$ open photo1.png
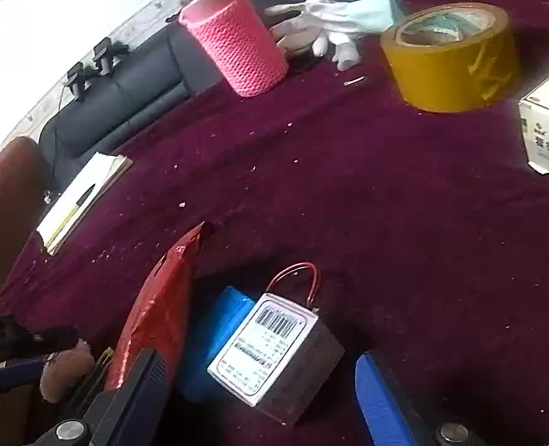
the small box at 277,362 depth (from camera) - 149 millimeters
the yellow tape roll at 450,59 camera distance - 224 millimeters
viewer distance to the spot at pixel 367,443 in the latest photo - 136 millimeters
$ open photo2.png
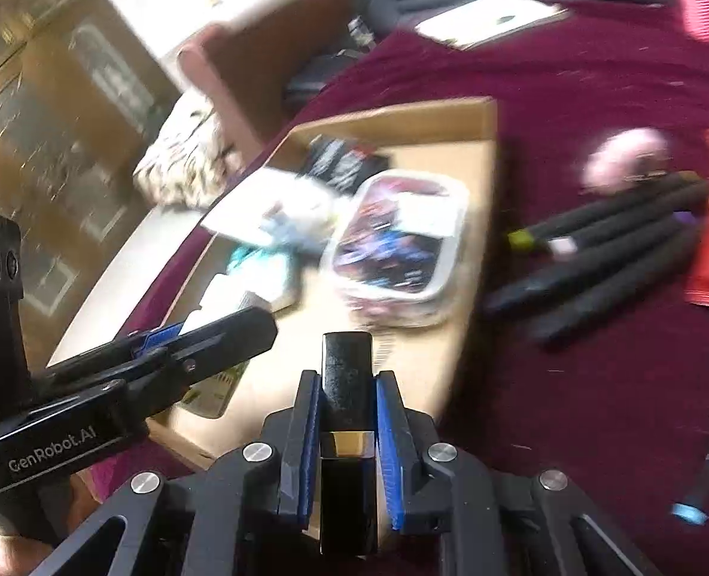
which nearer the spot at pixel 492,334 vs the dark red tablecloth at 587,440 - The dark red tablecloth at 587,440
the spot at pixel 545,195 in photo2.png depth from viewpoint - 227 millimeters
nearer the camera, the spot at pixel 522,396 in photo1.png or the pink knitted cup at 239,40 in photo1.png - The spot at pixel 522,396 in photo1.png
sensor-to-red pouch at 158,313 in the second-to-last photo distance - 192 millimeters
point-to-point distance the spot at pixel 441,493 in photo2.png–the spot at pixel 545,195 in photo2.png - 223 millimeters
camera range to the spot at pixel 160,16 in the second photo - 2042 millimeters
